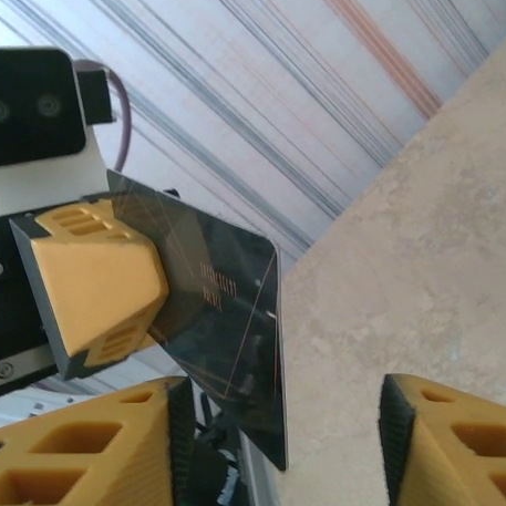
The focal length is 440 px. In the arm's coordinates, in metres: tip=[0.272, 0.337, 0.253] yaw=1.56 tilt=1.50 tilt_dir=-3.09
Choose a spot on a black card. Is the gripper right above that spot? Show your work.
Black card: pixel (216, 323)
Where the gripper would land: (287, 394)
Offset right in the image ≈ -0.008 m
Offset up in the image ≈ 0.016 m
Image right, in the arm's axes = (cos(yaw), sin(yaw)) = (cos(1.56), sin(1.56)) = (0.011, 1.000)
Image up, in the arm's axes = (-sin(yaw), cos(yaw)) = (-1.000, 0.011)
Move = offset right * image right + offset up * image up = -0.008 * (0.011, 1.000) + 0.016 * (-1.000, 0.011) = (-0.016, -0.008) m
New position = tip + move = (0.272, 0.337) + (-0.016, -0.008) = (0.256, 0.329) m
Length of the move = sqrt((-0.016)^2 + (-0.008)^2) = 0.018 m
Lined up (within 0.02 m)? 0.018 < 0.02, so yes
